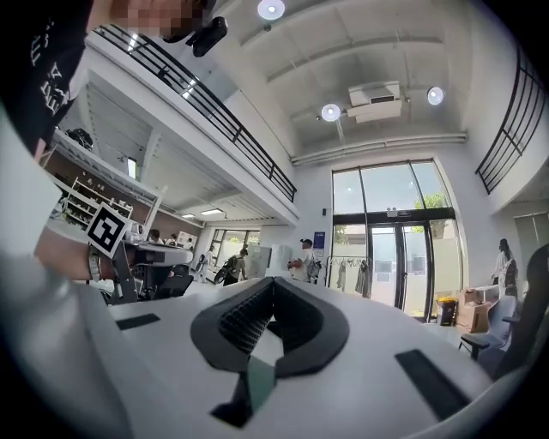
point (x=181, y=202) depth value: 4.37 m
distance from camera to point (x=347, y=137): 3.68 m
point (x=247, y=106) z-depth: 2.70 m
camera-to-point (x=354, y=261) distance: 2.56 m
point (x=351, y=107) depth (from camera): 2.58 m
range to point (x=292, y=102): 3.23 m
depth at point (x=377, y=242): 2.60 m
